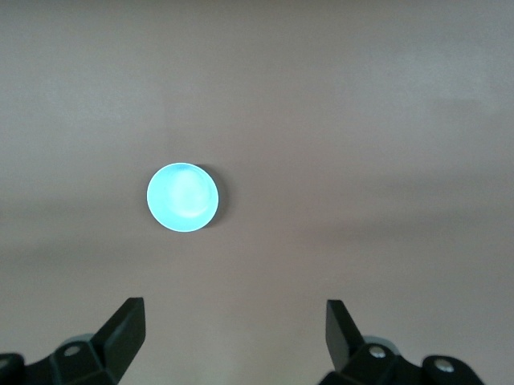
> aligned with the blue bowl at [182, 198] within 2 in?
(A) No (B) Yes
A
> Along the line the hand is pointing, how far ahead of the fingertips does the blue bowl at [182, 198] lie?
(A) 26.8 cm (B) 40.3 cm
B
